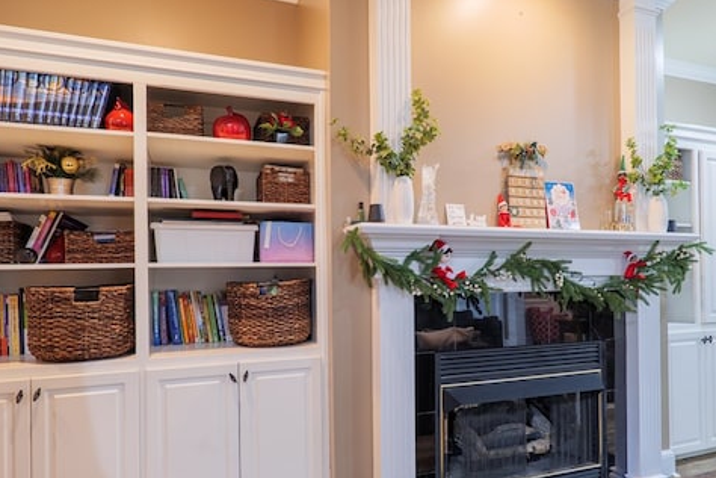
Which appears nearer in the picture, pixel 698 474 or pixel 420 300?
pixel 420 300

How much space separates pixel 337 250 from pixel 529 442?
59.7 inches

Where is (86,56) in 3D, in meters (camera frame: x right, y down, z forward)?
(-1.10, -0.73, 1.86)

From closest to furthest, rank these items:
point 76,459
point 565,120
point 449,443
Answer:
1. point 76,459
2. point 449,443
3. point 565,120

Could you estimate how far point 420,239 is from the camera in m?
1.99

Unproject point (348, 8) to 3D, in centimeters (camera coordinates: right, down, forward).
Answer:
(-5, -105, 212)

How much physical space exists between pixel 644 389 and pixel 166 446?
8.15 ft

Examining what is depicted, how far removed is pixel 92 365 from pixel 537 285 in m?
2.04

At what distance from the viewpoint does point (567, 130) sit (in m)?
2.50

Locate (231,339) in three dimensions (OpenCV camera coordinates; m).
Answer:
(-0.62, 0.50, 2.16)

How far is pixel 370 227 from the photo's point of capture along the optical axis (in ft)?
6.16

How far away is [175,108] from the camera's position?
2.05 metres

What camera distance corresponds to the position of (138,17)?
238 centimetres

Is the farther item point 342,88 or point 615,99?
point 615,99

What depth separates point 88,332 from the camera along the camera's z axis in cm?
177

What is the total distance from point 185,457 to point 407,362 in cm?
105

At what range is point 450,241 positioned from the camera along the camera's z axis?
2049mm

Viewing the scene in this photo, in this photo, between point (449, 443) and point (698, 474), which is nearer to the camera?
point (449, 443)

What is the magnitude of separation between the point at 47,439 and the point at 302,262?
1241 mm

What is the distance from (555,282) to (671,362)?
131 centimetres

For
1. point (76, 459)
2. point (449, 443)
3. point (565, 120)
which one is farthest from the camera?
point (565, 120)

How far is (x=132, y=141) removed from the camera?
194 cm

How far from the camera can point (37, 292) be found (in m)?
1.74
